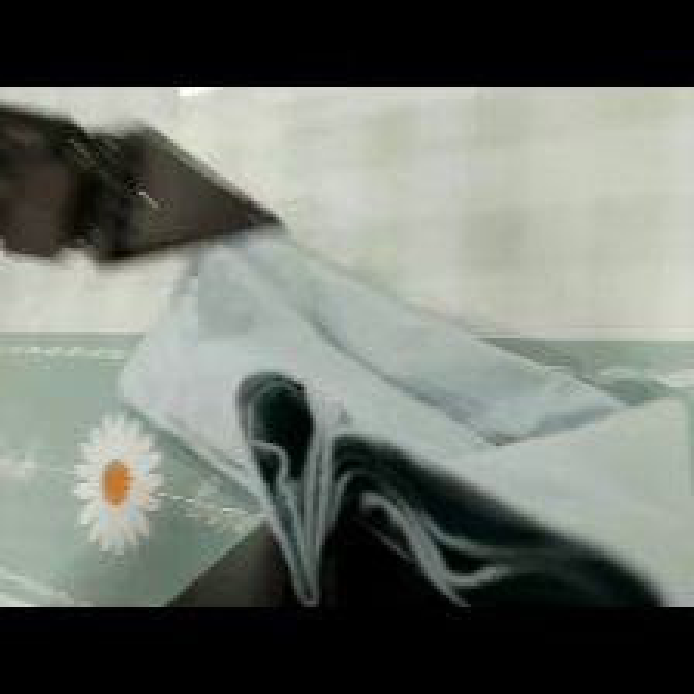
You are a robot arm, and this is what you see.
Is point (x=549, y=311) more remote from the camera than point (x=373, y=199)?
no
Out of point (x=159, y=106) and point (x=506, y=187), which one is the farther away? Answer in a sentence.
Point (x=159, y=106), it's more distant.
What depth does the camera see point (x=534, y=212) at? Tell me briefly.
Close to 43.1 cm.
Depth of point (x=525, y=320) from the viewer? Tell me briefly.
About 42.4 cm.
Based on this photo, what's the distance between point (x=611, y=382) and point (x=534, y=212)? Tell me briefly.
Straight line: 11.5 cm.
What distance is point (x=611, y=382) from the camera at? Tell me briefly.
Depth: 39.1 cm.
